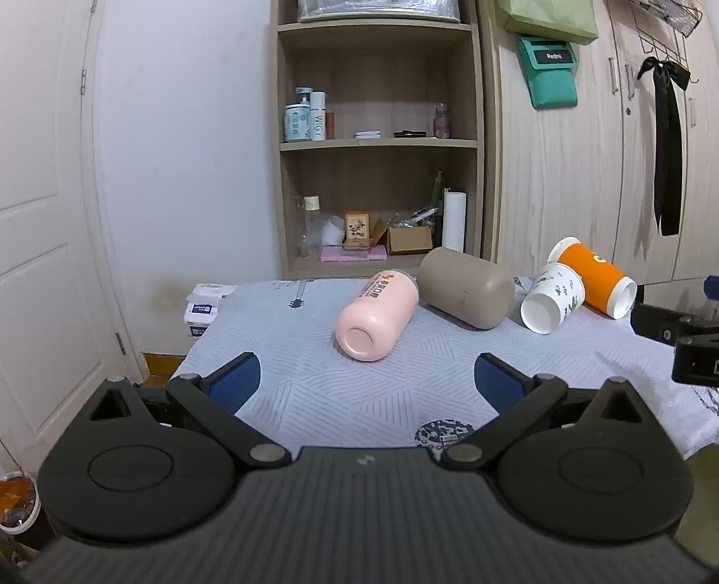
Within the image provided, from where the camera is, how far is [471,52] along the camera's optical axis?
63.5cm

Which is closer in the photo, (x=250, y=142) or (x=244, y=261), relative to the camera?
(x=250, y=142)

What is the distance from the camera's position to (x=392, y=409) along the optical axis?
0.824 feet

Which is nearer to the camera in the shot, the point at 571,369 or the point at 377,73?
the point at 571,369

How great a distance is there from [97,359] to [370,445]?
1314mm

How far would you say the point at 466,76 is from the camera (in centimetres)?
70.2

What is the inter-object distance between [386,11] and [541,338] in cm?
72.6

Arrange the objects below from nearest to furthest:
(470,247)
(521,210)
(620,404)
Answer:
(620,404)
(521,210)
(470,247)

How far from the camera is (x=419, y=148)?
95.9 cm

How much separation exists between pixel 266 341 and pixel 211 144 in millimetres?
942

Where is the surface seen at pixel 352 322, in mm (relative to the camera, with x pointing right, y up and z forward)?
(-9, -40, 297)

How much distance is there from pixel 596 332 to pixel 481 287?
0.563 ft

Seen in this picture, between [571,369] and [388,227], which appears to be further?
[388,227]

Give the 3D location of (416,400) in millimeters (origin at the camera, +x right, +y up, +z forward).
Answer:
(44, -101, 260)

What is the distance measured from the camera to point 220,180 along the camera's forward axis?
3.473 ft

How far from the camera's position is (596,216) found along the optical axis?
2.283 ft

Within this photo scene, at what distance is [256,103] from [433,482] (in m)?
1.165

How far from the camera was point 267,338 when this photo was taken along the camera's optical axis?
0.356 m

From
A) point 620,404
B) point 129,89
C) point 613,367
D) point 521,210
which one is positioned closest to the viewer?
point 620,404

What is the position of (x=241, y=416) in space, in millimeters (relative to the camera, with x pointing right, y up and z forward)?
(-95, -109, 234)

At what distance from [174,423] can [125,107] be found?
1.379m

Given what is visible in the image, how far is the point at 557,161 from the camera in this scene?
0.652 metres

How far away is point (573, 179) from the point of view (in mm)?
665
